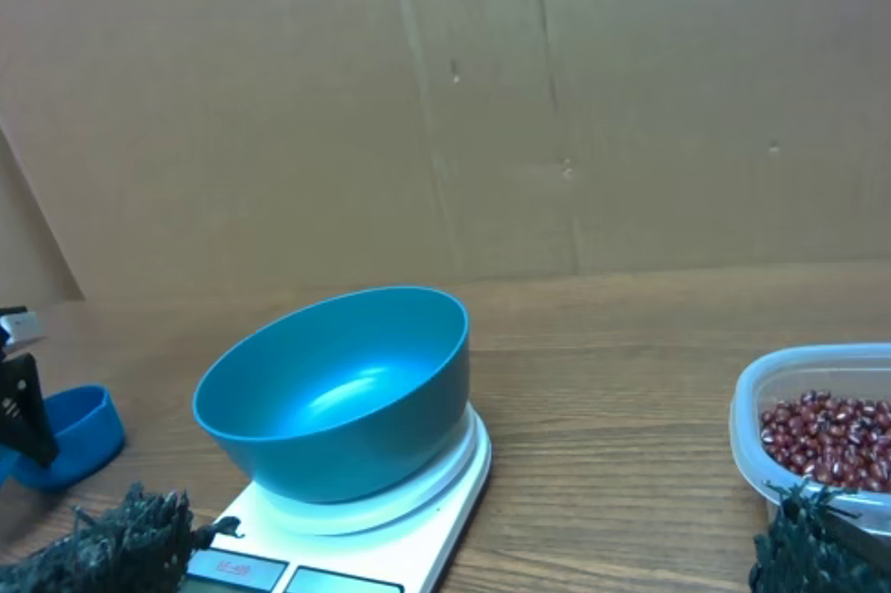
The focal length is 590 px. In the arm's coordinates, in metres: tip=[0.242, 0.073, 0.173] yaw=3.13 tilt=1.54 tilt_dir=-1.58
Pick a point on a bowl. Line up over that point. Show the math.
Bowl: at (329, 402)
Spot straight below the gripper: below the image
Error right in the image ≈ -0.143 m
Error up in the image ≈ 0.278 m
Image right, in the arm's axes = (cos(yaw), sin(yaw)) = (cos(3.13), sin(3.13)) = (-1.000, 0.012)
Image up, in the arm's axes = (-sin(yaw), cos(yaw)) = (-0.012, -1.000)
Move = error right · image right + error up · image up = -0.143 · (-1.000, 0.012) + 0.278 · (-0.012, -1.000) = (0.140, -0.280) m
Goal = tip + move = (0.242, 0.073) + (0.140, -0.280) = (0.382, -0.207) m
Distance to move = √(0.140² + (-0.280)²) = 0.313 m
Lined up before the move (within 0.02 m)? 0.313 ≥ 0.02, so no
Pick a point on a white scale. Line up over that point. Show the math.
White scale: at (329, 570)
Spot straight below the gripper: below the image
Error right in the image ≈ -0.117 m
Error up in the image ≈ 0.147 m
Image right, in the arm's axes = (cos(yaw), sin(yaw)) = (cos(3.13), sin(3.13)) = (-1.000, 0.012)
Image up, in the arm's axes = (-sin(yaw), cos(yaw)) = (-0.012, -1.000)
Move = error right · image right + error up · image up = -0.117 · (-1.000, 0.012) + 0.147 · (-0.012, -1.000) = (0.115, -0.148) m
Goal = tip + move = (0.242, 0.073) + (0.115, -0.148) = (0.357, -0.075) m
Distance to move = √(0.115² + (-0.148)²) = 0.187 m
Lined up before the move (within 0.02 m)? 0.187 ≥ 0.02, so no
